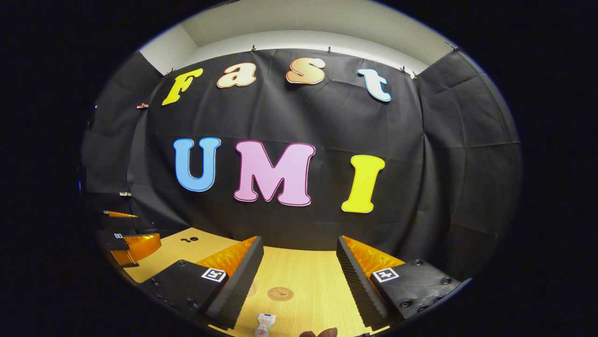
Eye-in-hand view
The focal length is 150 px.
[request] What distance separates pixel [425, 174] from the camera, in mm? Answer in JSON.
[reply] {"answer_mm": 589}
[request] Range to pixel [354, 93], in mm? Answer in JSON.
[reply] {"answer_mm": 599}
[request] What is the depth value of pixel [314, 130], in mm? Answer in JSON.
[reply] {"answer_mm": 623}
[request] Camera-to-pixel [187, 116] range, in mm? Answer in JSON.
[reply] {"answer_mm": 601}
